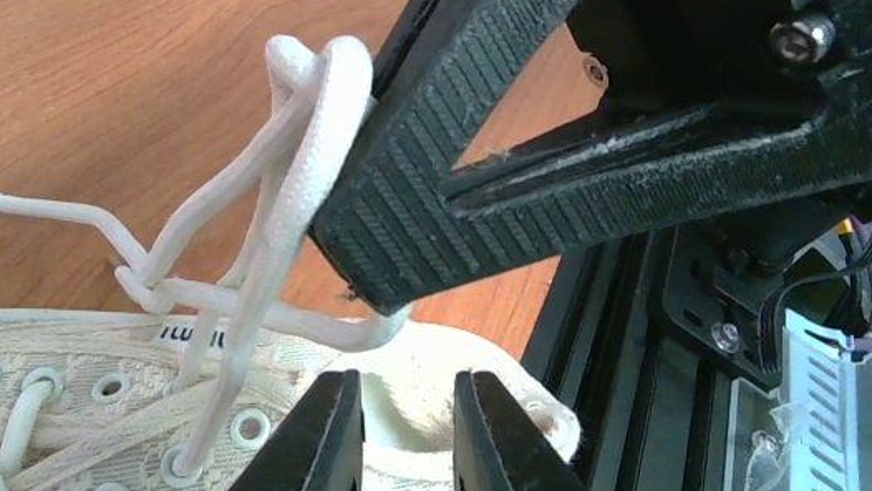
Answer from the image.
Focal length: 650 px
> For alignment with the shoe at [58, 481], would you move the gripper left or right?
Left.
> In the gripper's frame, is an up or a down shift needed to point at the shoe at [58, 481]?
Down.
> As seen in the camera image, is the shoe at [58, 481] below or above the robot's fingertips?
Below.
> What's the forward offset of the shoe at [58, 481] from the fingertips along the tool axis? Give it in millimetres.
23 millimetres.
